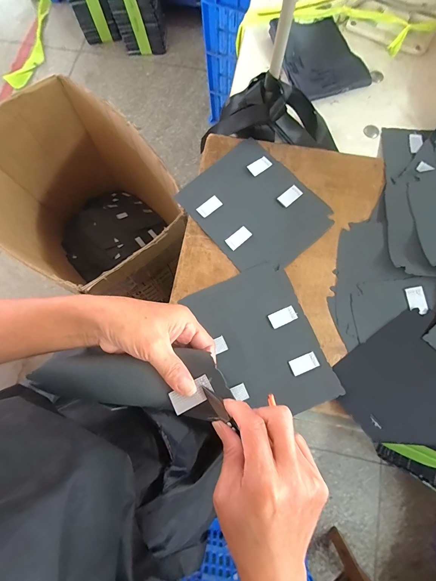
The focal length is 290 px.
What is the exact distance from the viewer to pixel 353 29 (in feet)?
1.73

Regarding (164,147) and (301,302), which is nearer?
(301,302)

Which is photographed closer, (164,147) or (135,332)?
(135,332)

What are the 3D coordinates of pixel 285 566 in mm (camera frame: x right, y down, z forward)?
(44, 177, 183)

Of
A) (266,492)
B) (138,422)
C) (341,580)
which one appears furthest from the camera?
(341,580)

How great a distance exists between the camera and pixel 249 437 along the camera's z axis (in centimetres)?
19.5

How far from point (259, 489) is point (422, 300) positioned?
1.067ft

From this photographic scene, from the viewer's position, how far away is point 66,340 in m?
0.25

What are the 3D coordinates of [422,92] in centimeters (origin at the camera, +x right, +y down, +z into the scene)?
(35.3, -34.2, 49.4)

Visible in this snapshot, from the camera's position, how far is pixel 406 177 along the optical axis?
1.422 ft

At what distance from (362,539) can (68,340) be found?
128.7 centimetres

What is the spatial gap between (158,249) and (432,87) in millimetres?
596

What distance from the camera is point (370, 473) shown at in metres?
1.06

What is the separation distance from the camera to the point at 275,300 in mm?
395

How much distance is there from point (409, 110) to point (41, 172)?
1014 millimetres

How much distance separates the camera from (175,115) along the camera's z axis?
4.797ft

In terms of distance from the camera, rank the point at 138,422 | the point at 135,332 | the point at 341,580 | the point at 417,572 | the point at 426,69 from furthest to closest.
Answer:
the point at 417,572
the point at 341,580
the point at 426,69
the point at 138,422
the point at 135,332

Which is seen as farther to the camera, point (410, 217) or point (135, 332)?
point (410, 217)

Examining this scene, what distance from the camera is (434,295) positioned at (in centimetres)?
36.8

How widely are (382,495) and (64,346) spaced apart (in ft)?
4.24

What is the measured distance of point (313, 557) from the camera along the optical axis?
3.272 feet

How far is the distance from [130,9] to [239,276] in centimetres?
163.0

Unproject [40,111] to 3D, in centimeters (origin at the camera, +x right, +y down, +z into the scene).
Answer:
(-48.1, -48.4, 77.1)
